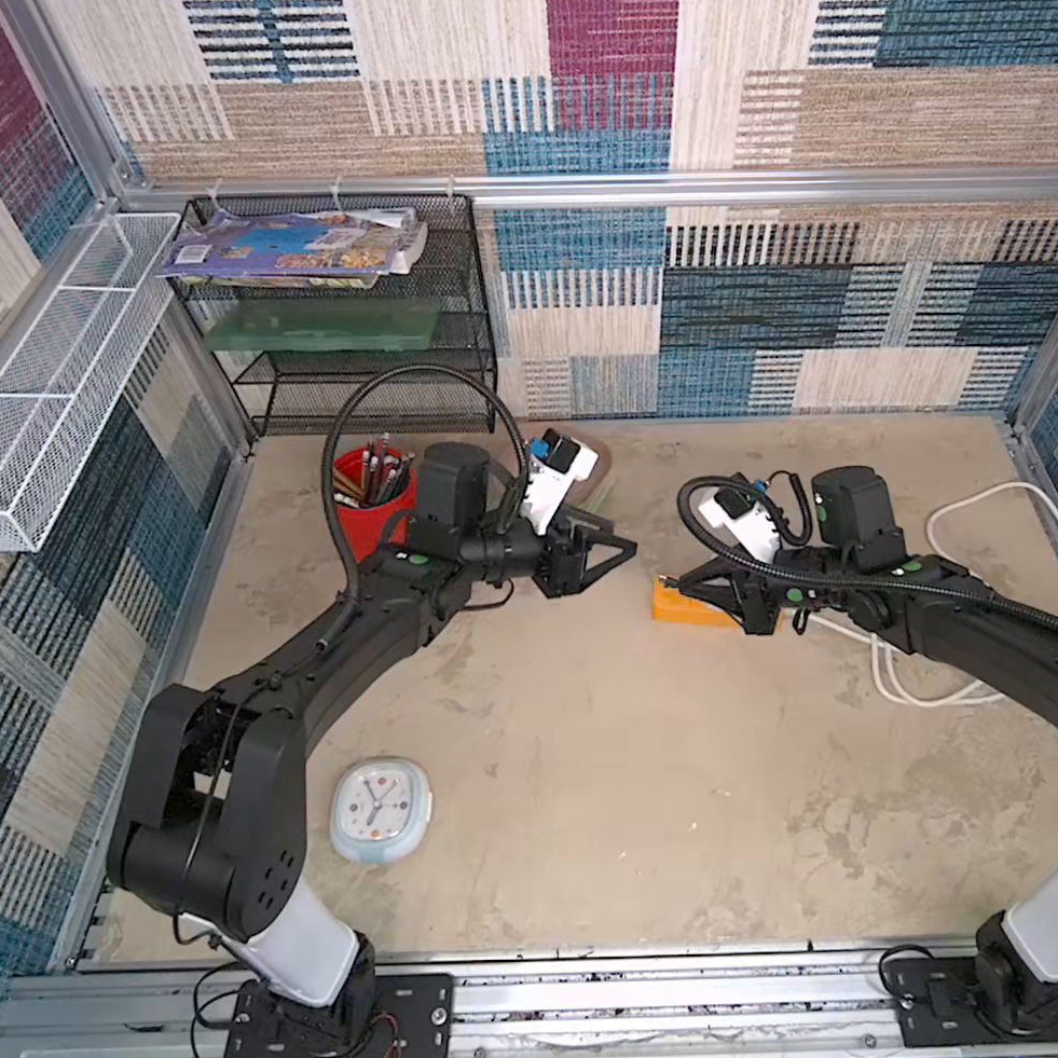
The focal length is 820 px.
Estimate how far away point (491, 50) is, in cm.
84.6
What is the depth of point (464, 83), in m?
0.87
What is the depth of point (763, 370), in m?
1.22
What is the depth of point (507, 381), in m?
1.21
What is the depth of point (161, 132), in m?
0.91
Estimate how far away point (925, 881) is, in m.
0.83
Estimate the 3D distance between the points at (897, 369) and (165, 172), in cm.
99.5
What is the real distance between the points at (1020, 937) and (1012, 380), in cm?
83.2
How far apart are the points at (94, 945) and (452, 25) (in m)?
0.98
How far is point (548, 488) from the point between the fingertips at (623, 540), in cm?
11.7
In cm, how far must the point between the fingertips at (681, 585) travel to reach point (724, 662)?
17.9
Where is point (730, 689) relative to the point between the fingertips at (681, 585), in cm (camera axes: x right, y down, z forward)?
6.9, 13.4, 10.9
